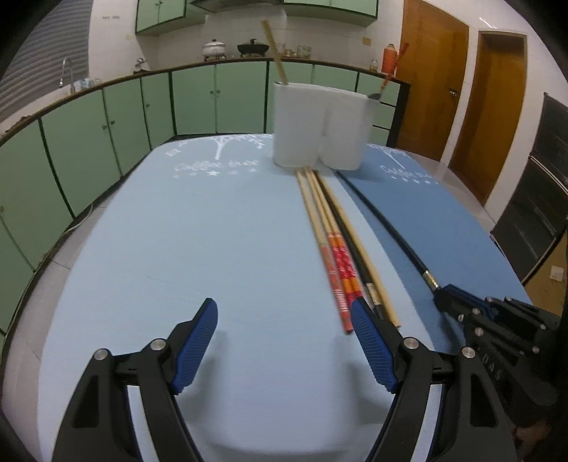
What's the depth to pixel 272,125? Roughly 1.721 m
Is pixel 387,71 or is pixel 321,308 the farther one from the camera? Pixel 387,71
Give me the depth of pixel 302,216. Roughly 0.224 m
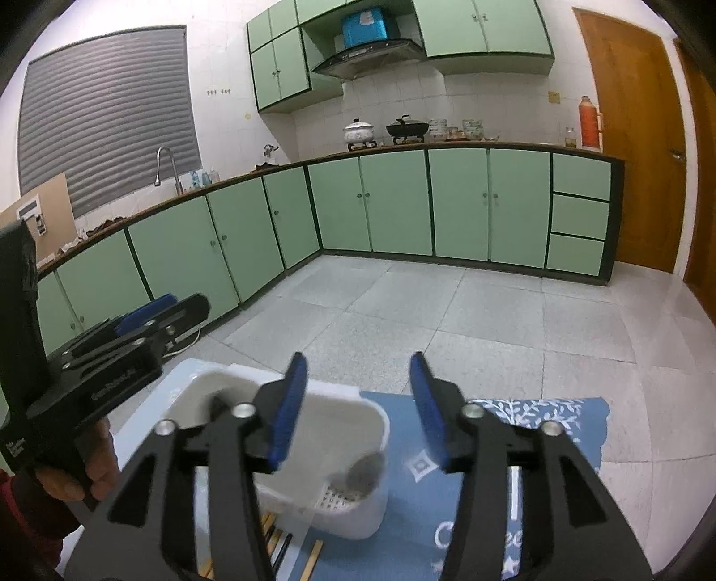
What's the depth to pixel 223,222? Roughly 1.386 m
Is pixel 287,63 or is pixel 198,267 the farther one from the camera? Pixel 287,63
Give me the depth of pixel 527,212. Roughly 1.277 m
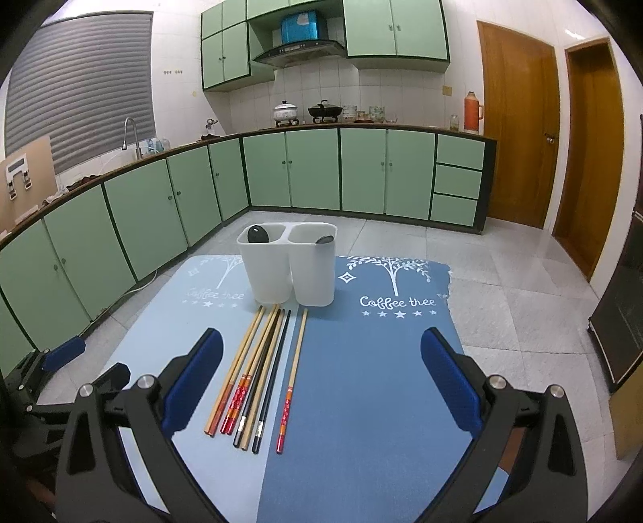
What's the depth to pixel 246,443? Roughly 0.210 m
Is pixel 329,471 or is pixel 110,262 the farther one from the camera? Pixel 110,262
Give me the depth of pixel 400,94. Roughly 1.767 m
